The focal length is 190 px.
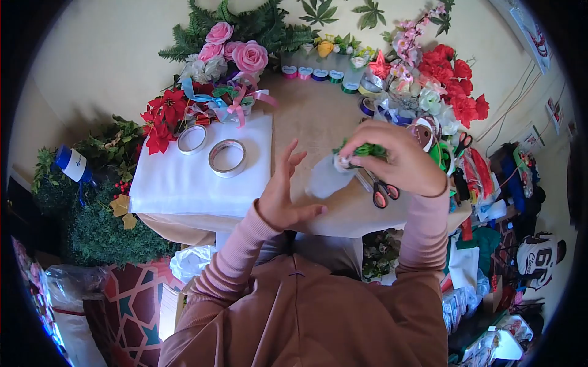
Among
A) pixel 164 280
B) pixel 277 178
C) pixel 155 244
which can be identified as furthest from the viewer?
pixel 164 280

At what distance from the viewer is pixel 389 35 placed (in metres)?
0.396

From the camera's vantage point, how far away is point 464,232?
2.040ft

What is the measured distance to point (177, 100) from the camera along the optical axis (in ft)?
1.210

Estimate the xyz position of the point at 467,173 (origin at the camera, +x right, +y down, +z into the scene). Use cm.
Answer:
(87.2, -4.9, 65.4)

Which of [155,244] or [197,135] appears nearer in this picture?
[197,135]

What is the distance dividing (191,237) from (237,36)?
0.689 meters

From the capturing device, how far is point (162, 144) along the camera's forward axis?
39.0 centimetres

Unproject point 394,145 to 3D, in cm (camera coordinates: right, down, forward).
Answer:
(10.8, -4.1, 18.4)

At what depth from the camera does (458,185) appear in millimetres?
429

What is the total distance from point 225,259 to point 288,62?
569mm

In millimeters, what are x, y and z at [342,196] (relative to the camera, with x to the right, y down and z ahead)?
(101, 29, 400)

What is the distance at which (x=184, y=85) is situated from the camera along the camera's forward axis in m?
0.352

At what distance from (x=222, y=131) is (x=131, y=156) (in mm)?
658

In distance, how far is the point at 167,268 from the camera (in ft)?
2.471

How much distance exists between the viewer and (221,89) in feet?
1.266

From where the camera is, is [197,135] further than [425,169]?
Yes

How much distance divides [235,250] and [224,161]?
0.670 feet

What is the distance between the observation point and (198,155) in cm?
39.9

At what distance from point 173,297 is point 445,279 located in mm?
1547

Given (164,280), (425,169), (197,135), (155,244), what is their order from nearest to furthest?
(425,169) → (197,135) → (155,244) → (164,280)

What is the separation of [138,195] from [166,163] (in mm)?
111

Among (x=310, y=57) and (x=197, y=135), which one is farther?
(x=310, y=57)
